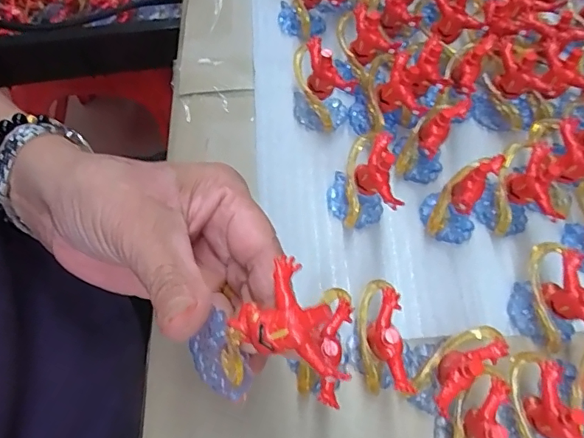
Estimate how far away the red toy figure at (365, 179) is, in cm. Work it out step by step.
Endpoints: (366, 134), (365, 225)
True span ≈ 5.2 cm
Span in pixels = √((366 − 365)² + (225 − 134)²) = 91 px
Focal length ≈ 470 px
Distance = focal length × true span / span in pixels = 470 × 5.2 / 91 = 26.9 cm
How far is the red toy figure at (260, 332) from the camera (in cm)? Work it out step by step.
Endpoints: (188, 343), (340, 343)
True span ≈ 5.7 cm
Span in pixels = 340 − 188 = 152 px
Distance = focal length × true span / span in pixels = 470 × 5.7 / 152 = 17.6 cm
